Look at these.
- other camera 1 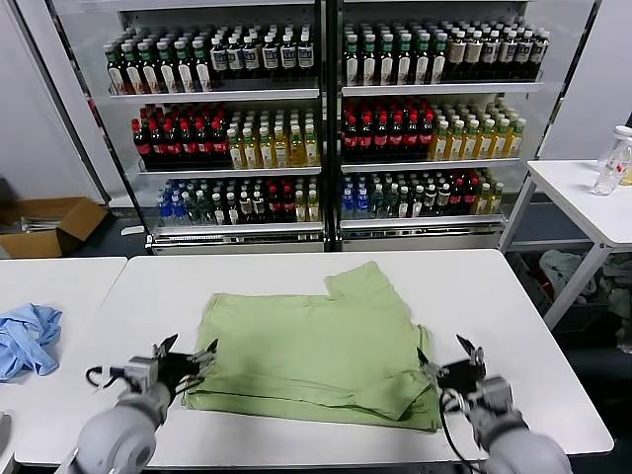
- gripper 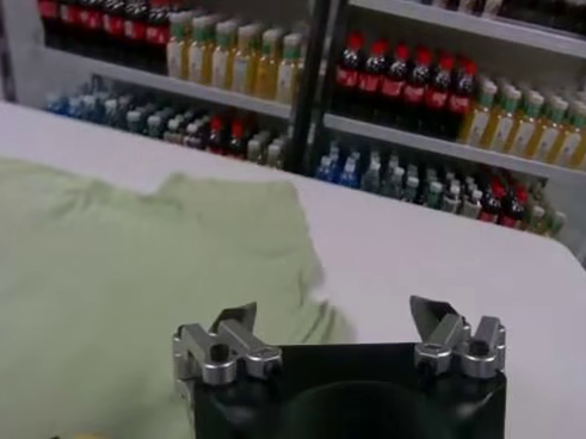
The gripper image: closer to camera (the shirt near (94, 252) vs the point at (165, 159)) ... the shirt near (94, 252)
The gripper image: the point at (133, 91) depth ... 62 inches
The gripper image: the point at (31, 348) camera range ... 11 inches
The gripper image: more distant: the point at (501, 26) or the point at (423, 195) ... the point at (423, 195)
